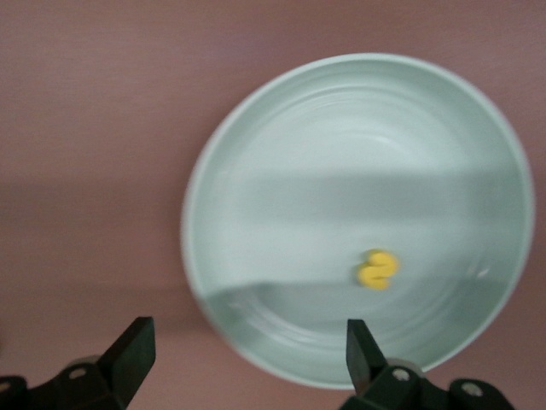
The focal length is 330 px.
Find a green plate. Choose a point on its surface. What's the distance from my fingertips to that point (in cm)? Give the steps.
Where the fingertips would meet: pixel (253, 326), depth ≈ 16.4 cm
Green plate: pixel (341, 171), depth ≈ 20.0 cm
Ahead = object depth - fingertip depth = 20.0 - 16.4 = 3.6 cm
Right of the fingertips ≈ 5.1 cm
Down from the fingertips ≈ -8.1 cm
Distance = √(ahead² + right² + down²) = √(3.6² + 5.1² + (-8.1)²) = 10.2 cm
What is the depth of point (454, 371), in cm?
23.5
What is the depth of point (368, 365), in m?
0.11
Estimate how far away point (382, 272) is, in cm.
21.1
